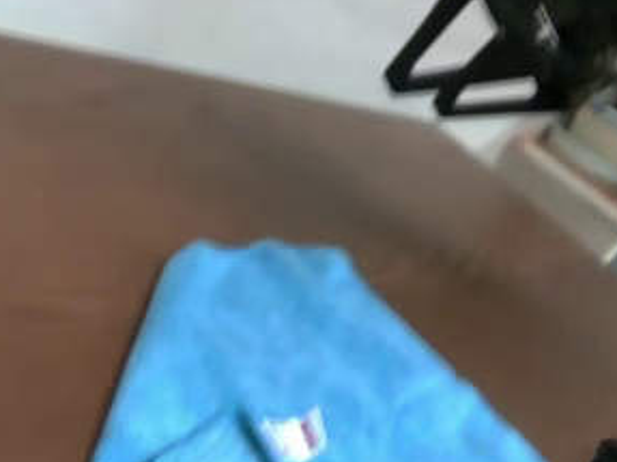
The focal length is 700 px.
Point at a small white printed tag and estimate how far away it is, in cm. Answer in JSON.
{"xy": [295, 435], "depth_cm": 35.5}
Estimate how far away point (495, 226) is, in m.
0.853
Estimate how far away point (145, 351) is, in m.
0.364
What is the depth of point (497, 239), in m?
0.820
